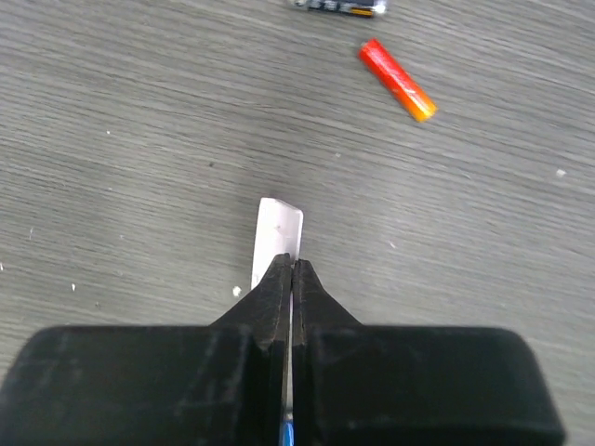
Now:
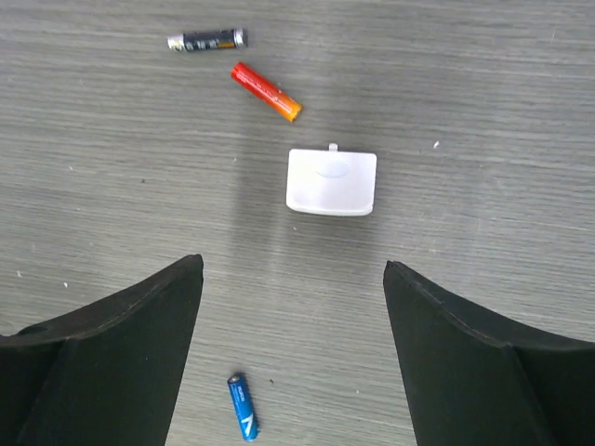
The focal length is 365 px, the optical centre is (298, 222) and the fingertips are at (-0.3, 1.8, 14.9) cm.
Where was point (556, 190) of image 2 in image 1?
out of view
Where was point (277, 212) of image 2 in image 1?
[376, 224]
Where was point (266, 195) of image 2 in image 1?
[367, 203]
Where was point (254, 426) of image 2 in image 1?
out of view
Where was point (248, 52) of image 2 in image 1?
[379, 27]
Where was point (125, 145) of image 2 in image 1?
[193, 114]
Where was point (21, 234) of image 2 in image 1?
[15, 213]
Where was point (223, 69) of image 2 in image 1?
[344, 41]
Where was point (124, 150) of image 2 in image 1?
[190, 119]
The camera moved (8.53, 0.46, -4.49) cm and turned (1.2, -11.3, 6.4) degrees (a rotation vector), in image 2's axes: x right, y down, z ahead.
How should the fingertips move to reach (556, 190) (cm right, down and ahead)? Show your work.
Match in image 1: out of view, so can't triangulate
Depth ≈ 19.3 cm
Right of the camera ≈ 13.8 cm
Down from the camera ≈ -1.7 cm
From the fingertips = (right, down, depth) - fingertips = (13.8, -1.7, 19.3) - (-0.3, 1.8, 14.9) = (14.1, -3.5, 4.4) cm
If I closed now, would that point be between the fingertips? no
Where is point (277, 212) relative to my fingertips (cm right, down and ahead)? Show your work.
Match in image 1: (376, 224)
Lens distortion: small
With the camera's turn undone = (376, 224) rotated by (-1.2, 11.3, -6.4) degrees = (456, 219)
Disparity in x = 456 - 277 = 179 px
Pixels from centre = 456 - 298 = 158 px
Depth = (focal length · move right - pixels from centre · move ahead) / disparity = (365 · 8.53 - 158 · (-4.49)) / 179 = (3113.45 - (-709.42)) / 179 = 3822.87 / 179 = 21.4 cm
Right of the camera = (x - centre x) · depth / focal length = (277 - 298) · 21.4 / 365 = -1.2 cm
Down from the camera = (y - centre y) · depth / focal length = (212 - 222) · 21.4 / 365 = -0.6 cm
From the fingertips = (right, down, depth) - fingertips = (-1.2, -0.6, 21.4) - (-0.3, 1.8, 14.9) = (-0.9, -2.4, 6.5) cm
If I closed now, would that point be between the fingertips? no
